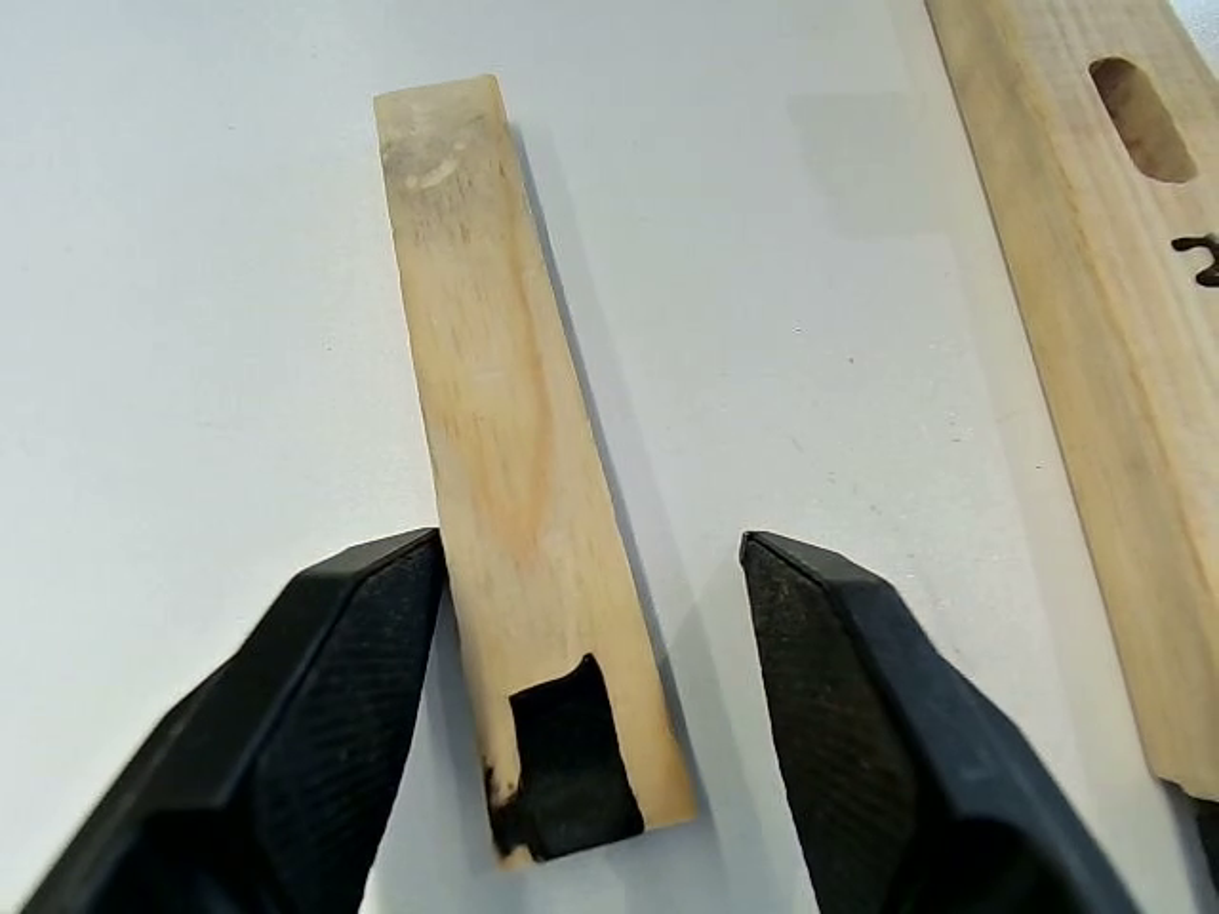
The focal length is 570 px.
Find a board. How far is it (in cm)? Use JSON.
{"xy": [581, 756], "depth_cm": 8.3}
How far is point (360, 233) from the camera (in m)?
0.13
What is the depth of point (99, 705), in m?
0.10
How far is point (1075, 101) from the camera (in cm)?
11.3
